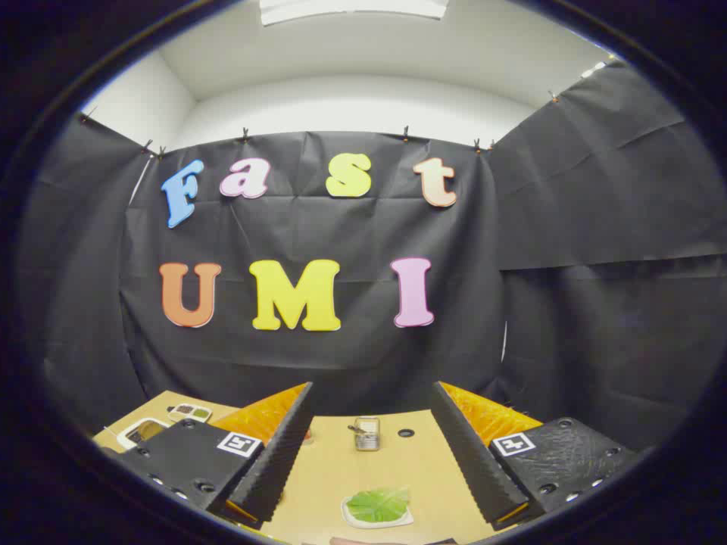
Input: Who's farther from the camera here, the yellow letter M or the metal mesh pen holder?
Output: The yellow letter M.
